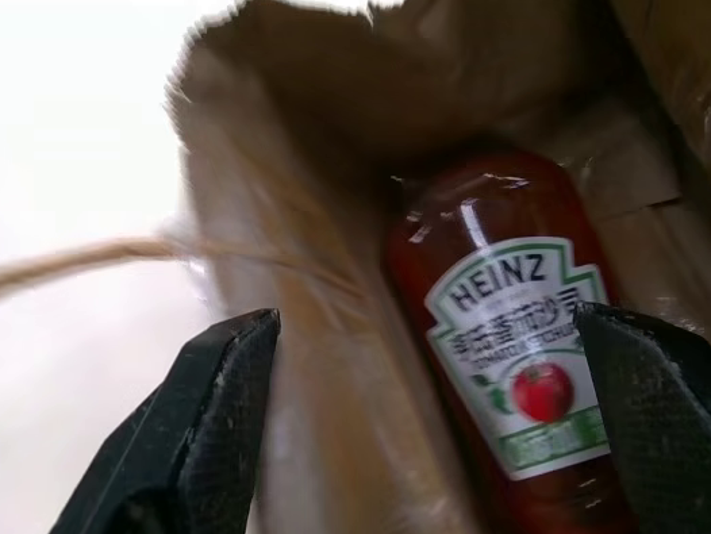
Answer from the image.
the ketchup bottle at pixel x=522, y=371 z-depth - 11.6cm.
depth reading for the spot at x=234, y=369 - 7.5cm.
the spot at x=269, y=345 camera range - 8.7cm.
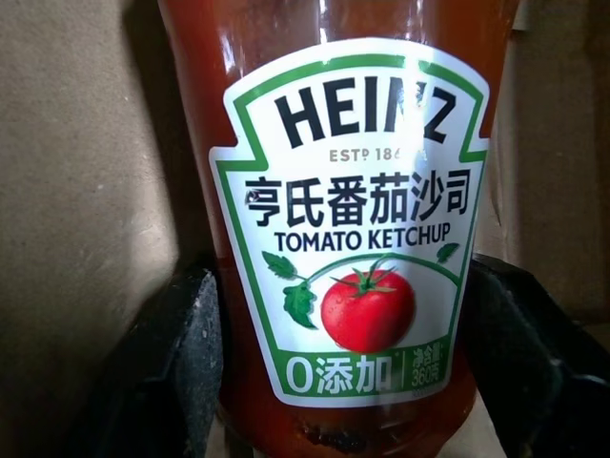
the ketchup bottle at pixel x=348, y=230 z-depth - 7.0cm.
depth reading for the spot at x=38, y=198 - 7.7cm.
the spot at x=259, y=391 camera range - 8.0cm.
